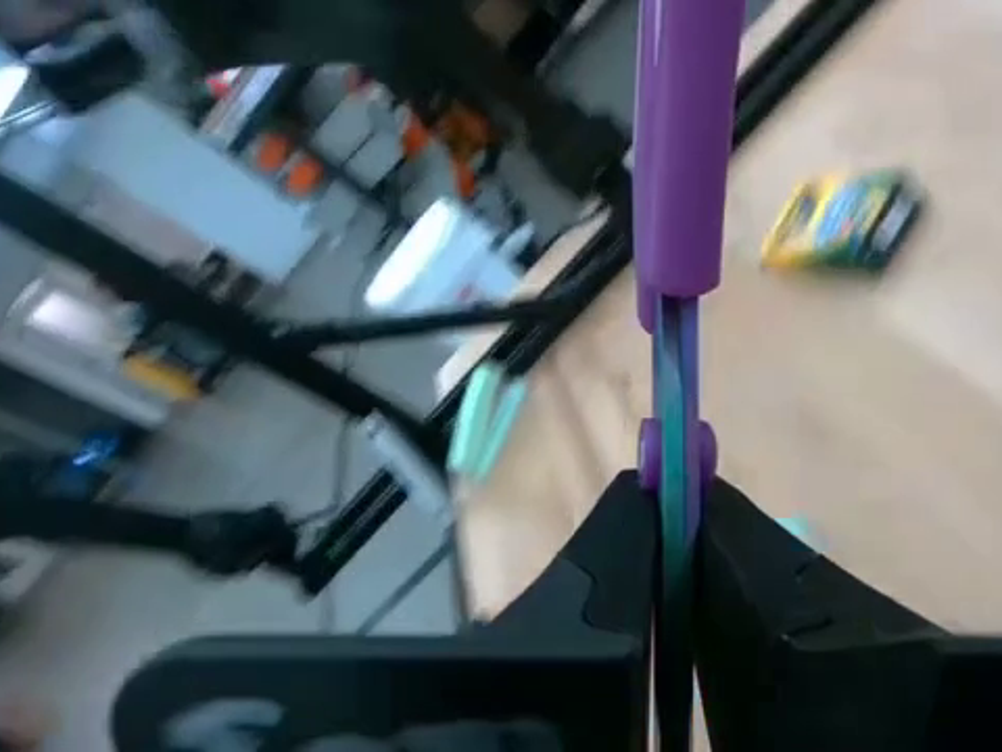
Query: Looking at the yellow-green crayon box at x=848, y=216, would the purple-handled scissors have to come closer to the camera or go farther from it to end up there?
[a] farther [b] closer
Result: [a] farther
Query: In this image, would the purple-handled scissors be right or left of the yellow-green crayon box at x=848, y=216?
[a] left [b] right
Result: [a] left
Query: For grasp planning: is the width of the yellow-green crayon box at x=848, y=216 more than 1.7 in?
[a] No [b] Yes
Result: [b] Yes
